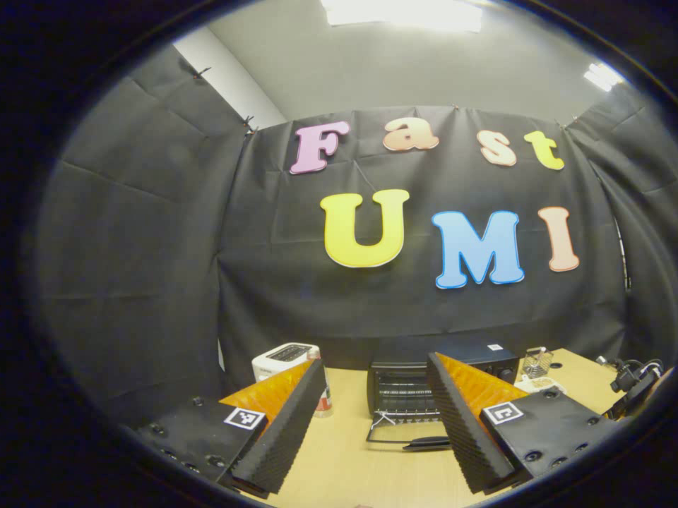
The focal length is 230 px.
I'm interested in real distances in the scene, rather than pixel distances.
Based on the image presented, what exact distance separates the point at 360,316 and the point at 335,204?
20.58 inches

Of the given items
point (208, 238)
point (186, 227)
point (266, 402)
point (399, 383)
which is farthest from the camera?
point (208, 238)

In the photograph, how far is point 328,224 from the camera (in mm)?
904

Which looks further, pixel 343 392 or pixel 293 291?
pixel 293 291

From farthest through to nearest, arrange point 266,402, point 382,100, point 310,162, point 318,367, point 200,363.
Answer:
point 382,100 → point 310,162 → point 200,363 → point 318,367 → point 266,402

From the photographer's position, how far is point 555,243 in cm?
62.5

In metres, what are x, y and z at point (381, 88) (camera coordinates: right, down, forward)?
(0.390, -2.119, 1.850)

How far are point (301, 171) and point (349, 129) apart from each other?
14.78 inches

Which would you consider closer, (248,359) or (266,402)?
(266,402)

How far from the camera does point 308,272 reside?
0.882 m

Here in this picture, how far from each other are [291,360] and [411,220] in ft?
2.292

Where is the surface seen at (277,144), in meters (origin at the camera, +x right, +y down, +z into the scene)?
(-0.380, -0.721, 1.144)

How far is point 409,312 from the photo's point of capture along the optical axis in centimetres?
76.8

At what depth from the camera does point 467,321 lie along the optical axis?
0.696 meters

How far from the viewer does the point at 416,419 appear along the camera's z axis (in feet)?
1.288

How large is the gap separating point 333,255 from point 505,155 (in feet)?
3.240

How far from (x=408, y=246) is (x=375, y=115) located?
892 millimetres

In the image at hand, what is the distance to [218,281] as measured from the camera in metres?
0.928

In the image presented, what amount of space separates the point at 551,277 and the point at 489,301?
12.99 inches

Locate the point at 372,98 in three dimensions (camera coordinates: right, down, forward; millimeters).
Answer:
(310, -2069, 2025)

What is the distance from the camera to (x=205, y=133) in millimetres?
918

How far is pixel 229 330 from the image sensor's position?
0.919 metres

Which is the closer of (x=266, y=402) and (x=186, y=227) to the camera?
(x=266, y=402)
